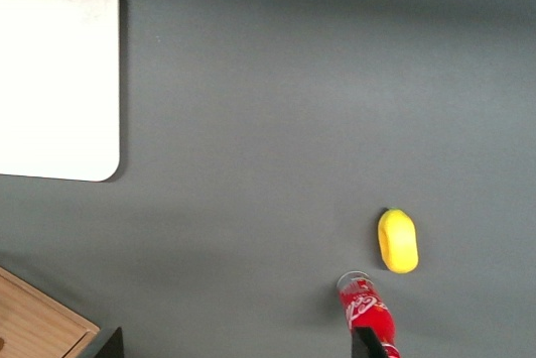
Question: If the lemon were slid right in the camera's view with the gripper held still, would the two get closer?
(1) no
(2) yes
Answer: 1

Question: Trimming the picture strip by strip from its bottom, does the lemon survive longer than the bottle located at column 366, row 311?
(1) no
(2) yes
Answer: 2

Question: Swinging the camera to the left, is the lemon lost from view earlier or later than the middle of the current shot?
(1) later
(2) earlier
Answer: 2

